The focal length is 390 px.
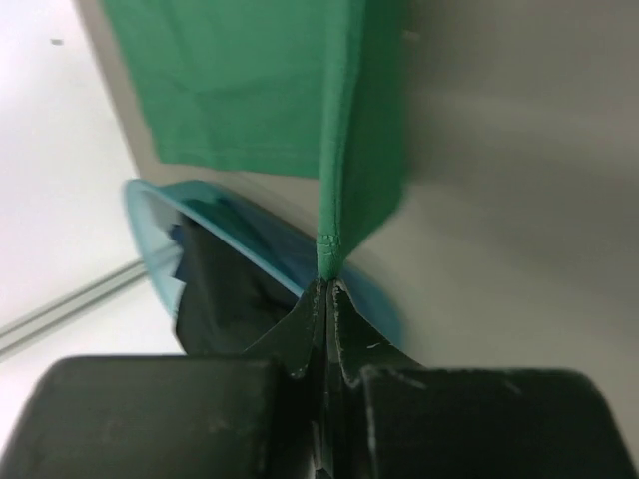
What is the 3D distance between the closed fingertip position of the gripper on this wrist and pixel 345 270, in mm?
191

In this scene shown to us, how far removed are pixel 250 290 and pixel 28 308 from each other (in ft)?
1.413

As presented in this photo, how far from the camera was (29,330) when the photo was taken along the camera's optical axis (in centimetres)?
54.1

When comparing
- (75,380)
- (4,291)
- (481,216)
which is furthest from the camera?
(4,291)

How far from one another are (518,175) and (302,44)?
0.506ft

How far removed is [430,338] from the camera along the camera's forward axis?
31.3cm

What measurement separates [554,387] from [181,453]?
31 millimetres

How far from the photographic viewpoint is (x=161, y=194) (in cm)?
36.8

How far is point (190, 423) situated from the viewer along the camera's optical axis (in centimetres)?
3.1

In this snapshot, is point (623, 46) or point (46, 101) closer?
point (623, 46)

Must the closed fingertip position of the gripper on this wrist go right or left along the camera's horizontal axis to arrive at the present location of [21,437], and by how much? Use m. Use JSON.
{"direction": "left", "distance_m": 0.025}

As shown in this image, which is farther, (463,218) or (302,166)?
(302,166)

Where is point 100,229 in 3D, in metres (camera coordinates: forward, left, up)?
(0.588, 0.341, 0.017)

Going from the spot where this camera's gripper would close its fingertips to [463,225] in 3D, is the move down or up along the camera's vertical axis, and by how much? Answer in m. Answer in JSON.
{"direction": "up", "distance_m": 0.028}

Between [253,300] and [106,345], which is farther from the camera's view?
[106,345]

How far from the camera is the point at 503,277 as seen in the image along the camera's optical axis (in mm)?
239

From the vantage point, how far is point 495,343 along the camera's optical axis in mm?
269

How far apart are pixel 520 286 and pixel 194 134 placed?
33.5 centimetres

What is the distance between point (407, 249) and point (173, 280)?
350mm

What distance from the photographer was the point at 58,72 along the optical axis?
482mm

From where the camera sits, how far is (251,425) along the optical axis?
0.032m

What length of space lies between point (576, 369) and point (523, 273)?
6.9 cm

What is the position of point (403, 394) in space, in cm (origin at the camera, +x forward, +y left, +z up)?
(3.2, -0.7, -1.3)

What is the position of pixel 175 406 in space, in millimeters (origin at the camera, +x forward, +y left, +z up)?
(32, 12, -14)

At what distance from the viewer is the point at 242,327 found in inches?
12.60

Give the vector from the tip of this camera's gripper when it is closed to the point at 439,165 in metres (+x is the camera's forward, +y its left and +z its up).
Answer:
(0.083, -0.068, 0.064)

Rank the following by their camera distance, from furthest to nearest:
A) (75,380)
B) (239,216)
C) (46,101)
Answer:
(46,101) > (239,216) > (75,380)
